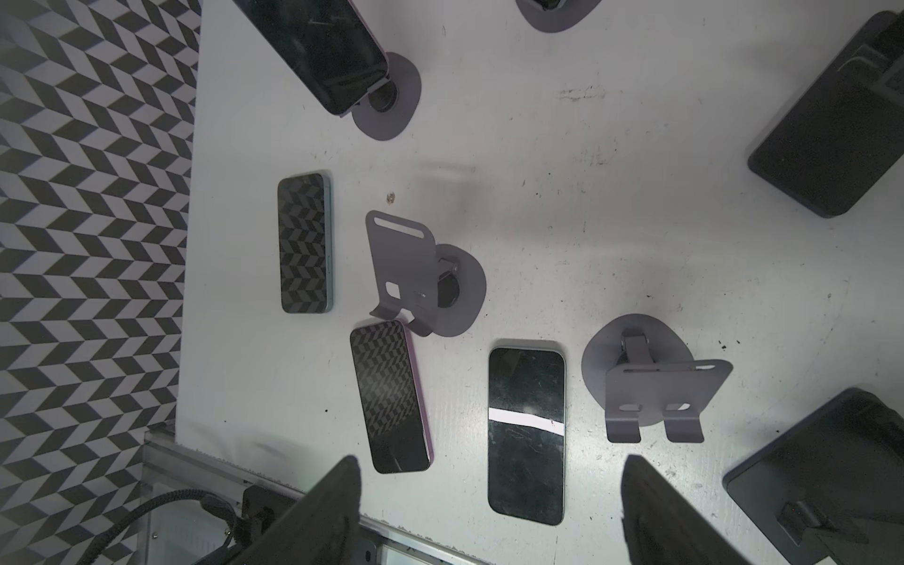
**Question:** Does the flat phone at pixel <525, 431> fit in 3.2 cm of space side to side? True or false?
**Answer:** false

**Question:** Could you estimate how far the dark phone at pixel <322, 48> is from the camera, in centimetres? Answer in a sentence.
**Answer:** The distance from the camera to the dark phone at pixel <322, 48> is 26.2 cm.

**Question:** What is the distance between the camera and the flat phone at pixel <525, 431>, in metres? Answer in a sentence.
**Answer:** The flat phone at pixel <525, 431> sits 0.288 m from the camera.

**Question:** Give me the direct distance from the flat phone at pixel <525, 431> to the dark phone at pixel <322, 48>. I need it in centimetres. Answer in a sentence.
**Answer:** Measured in 3D, the distance from the flat phone at pixel <525, 431> to the dark phone at pixel <322, 48> is 35.3 cm.

